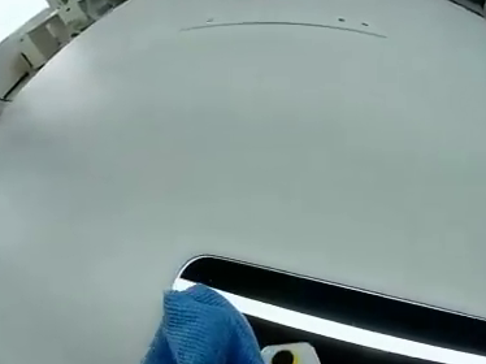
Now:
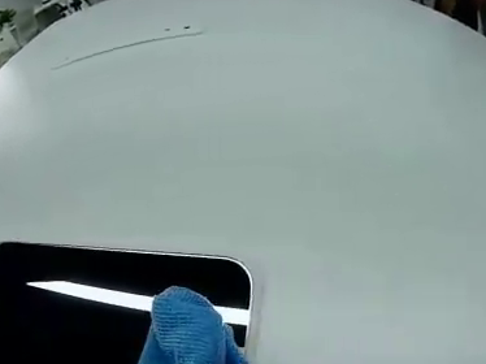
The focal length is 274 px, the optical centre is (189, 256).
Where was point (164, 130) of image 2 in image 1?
[413, 158]
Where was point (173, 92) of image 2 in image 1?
[397, 111]
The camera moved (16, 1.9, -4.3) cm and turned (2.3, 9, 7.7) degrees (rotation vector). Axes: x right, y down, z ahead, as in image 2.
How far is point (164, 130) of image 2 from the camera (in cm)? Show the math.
Match in image 1: (413, 158)
Lens distortion: too large to triangulate
Estimated depth ≈ 22.1 cm
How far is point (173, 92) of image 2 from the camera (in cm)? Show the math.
Match in image 1: (397, 111)
Lens distortion: too large to triangulate
Estimated depth ≈ 24.5 cm
